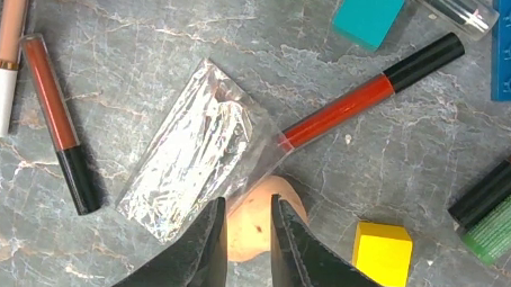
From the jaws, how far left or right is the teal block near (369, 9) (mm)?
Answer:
55 to the right
